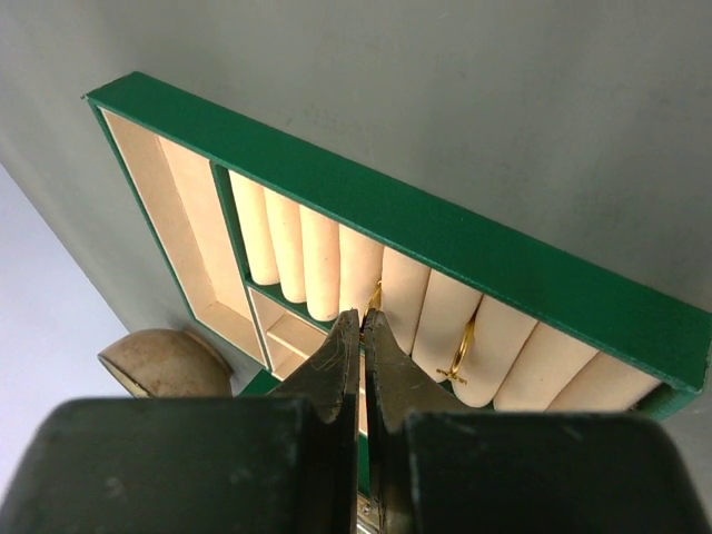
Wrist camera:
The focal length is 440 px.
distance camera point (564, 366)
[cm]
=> around 11.7cm
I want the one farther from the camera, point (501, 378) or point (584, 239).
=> point (501, 378)
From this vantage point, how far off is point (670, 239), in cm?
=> around 9.9cm
